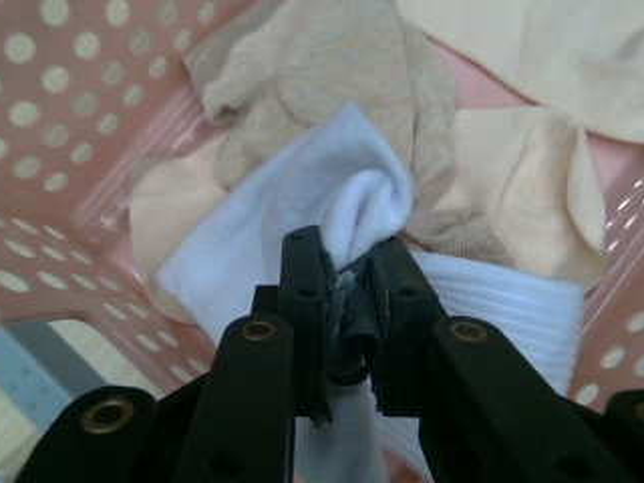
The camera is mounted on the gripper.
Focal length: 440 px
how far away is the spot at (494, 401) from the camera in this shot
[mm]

The picture puts the spot at (494, 401) at a depth of 58 millimeters.

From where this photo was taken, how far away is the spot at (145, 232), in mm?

The range from the camera to the spot at (145, 232) is 170 millimeters.

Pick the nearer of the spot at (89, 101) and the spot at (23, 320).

Out of the spot at (89, 101) and the spot at (23, 320), closest to the camera is the spot at (23, 320).

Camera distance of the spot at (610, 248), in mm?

The range from the camera to the spot at (610, 248) is 174 millimeters.

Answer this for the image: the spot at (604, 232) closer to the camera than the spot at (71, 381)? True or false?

False.

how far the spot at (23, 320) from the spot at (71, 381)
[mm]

The direct distance between the spot at (23, 320) and the spot at (71, 381) works out to 21 millimeters.

